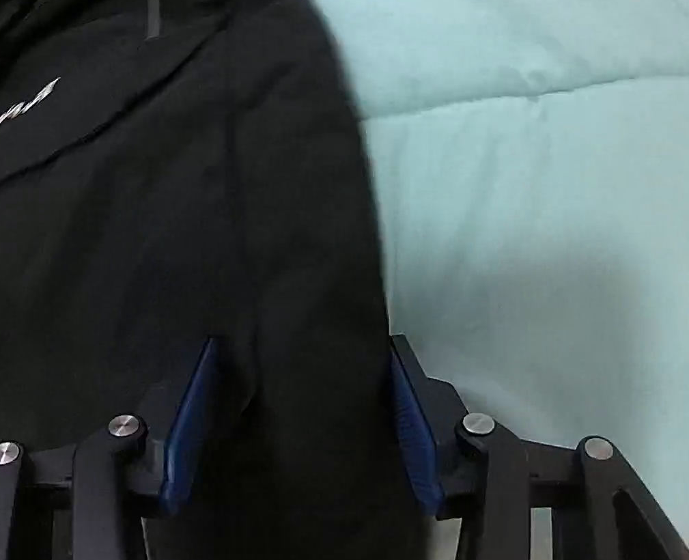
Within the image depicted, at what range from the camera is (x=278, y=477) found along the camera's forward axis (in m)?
0.110

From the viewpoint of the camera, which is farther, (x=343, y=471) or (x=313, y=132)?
(x=313, y=132)

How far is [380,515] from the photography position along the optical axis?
0.352 ft

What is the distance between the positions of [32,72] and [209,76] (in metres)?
0.133

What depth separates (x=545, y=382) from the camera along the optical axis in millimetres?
113

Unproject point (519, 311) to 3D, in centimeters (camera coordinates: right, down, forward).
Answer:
(5.3, 1.0, 11.9)

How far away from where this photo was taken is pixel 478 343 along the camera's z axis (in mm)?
119

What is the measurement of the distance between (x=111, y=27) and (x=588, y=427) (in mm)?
267

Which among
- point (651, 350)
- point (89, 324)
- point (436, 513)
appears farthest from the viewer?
point (89, 324)

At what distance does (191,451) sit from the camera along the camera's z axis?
8.1cm

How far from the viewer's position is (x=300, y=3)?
15.0 cm

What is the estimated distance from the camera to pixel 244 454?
0.113 meters

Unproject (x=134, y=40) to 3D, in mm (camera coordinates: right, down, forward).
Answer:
(-98, -112, 158)

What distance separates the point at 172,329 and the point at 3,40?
0.735 ft

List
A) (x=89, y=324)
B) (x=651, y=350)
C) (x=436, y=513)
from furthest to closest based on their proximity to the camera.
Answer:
(x=89, y=324) > (x=651, y=350) > (x=436, y=513)

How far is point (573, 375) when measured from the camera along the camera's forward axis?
0.112 meters

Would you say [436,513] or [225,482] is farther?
[225,482]

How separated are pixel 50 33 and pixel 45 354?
0.627 feet

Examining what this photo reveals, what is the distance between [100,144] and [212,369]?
0.109m

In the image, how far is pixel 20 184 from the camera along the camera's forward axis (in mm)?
151

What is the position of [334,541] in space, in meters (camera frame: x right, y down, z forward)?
(-0.001, 0.076, 0.106)

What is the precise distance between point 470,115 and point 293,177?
2.60 inches
